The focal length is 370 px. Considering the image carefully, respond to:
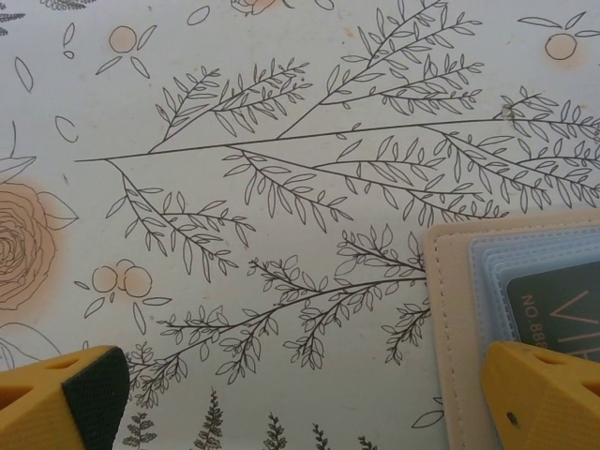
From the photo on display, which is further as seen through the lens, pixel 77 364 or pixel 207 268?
pixel 207 268

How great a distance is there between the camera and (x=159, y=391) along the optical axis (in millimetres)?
108

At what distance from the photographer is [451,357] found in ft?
0.330

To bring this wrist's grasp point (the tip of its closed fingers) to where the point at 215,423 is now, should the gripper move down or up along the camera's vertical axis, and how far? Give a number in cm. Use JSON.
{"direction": "down", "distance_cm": 2.2}

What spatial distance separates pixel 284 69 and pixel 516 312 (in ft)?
0.310

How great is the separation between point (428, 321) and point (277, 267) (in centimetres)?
4.5

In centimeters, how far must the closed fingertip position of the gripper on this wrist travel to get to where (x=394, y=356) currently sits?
2.7

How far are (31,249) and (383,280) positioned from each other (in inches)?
4.29

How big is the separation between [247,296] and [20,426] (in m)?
0.058

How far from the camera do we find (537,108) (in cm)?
10.4

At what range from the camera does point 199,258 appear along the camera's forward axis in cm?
11.0

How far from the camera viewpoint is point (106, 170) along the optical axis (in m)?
0.115

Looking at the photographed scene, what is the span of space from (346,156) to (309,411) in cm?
7.3

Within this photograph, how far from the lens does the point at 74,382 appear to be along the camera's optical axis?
0.075 m

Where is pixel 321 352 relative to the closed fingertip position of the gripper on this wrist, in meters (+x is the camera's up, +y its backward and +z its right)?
(-0.001, -0.011, 0.005)

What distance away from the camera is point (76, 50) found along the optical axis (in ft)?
0.392

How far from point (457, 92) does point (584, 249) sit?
0.055 metres

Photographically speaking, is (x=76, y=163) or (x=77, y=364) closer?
(x=77, y=364)

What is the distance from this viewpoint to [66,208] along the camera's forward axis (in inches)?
4.53

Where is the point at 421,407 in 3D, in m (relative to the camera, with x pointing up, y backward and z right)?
(-0.050, -0.100, 0.034)

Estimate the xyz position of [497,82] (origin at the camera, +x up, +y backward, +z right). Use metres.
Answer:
(0.042, -0.106, 0.058)

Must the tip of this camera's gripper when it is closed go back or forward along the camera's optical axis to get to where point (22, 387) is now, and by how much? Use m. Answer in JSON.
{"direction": "back", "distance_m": 0.023}

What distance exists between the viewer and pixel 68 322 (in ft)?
0.367

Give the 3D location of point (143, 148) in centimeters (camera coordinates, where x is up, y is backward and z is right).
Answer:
(2.4, -11.4, -4.7)
